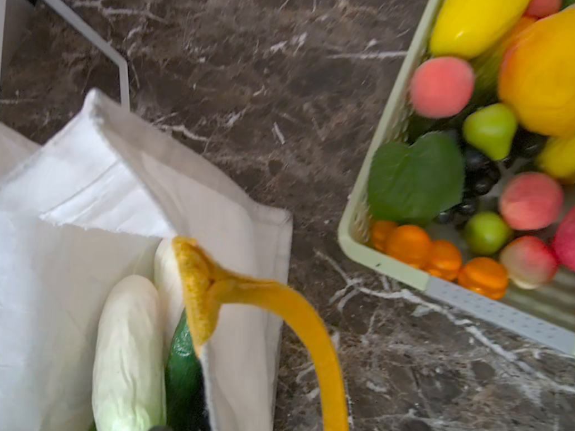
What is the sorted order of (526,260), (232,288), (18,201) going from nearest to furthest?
(232,288), (18,201), (526,260)

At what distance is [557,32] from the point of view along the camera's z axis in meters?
0.23

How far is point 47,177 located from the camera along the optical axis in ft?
0.59

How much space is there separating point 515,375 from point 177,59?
46.7cm

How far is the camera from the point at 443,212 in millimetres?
288

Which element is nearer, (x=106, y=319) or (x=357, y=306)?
(x=106, y=319)

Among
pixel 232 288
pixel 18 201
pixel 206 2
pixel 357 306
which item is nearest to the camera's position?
pixel 232 288

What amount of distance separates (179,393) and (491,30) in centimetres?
33.3

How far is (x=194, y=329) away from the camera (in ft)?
0.42

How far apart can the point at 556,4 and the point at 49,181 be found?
0.37 meters

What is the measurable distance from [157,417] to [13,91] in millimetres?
534

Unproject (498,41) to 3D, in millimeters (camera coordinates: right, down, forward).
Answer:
(153, -118, 275)

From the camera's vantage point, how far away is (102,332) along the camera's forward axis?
0.27 meters

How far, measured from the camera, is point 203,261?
0.14 m

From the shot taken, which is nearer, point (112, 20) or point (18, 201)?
point (18, 201)

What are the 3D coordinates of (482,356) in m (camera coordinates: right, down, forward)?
(0.149, 0.102, 0.282)

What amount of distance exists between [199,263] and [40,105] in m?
0.53

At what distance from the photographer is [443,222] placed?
29.1 cm

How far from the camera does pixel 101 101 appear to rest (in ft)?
0.50

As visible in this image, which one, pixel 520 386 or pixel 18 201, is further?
pixel 520 386

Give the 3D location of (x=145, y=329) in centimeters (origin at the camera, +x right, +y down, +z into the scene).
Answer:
(-10.6, 8.0, 27.5)

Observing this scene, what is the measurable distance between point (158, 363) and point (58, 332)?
0.07 m

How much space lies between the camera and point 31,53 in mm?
572
